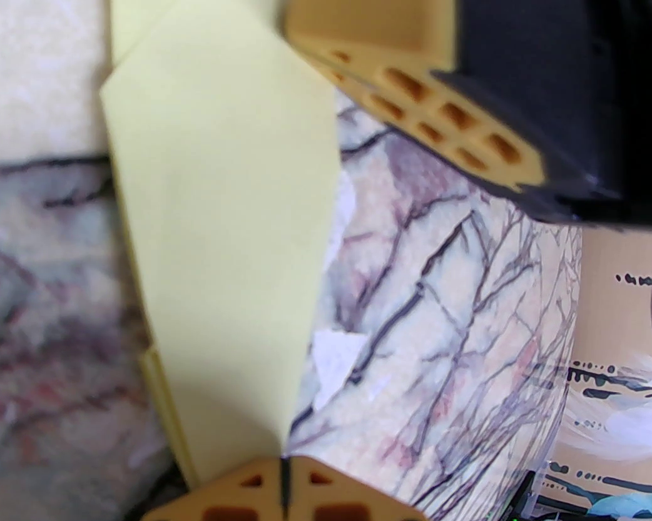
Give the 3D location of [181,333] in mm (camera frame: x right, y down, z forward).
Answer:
(-26, 13, 71)

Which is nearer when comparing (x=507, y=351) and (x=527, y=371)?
(x=507, y=351)

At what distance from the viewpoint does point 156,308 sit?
0.067 metres

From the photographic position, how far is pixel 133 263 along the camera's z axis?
0.064 m

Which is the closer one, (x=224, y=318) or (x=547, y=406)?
(x=224, y=318)

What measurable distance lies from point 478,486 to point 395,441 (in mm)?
159

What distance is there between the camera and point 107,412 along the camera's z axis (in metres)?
0.062

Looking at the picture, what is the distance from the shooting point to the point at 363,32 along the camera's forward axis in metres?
0.067

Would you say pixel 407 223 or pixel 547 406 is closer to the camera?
pixel 407 223

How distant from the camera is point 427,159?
13.3cm

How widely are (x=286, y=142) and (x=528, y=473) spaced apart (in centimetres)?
50.4

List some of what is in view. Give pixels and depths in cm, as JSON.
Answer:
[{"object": "paper plane", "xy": [221, 208], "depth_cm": 7.6}, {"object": "small white scrap", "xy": [335, 353], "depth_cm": 10.6}]

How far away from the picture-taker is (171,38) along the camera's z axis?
0.210 feet

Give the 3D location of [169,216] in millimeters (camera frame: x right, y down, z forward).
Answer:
(-27, -8, 68)

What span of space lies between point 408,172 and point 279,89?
0.054 meters

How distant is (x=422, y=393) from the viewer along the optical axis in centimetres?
14.6

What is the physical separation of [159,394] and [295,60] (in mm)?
76

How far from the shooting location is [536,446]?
1.337ft
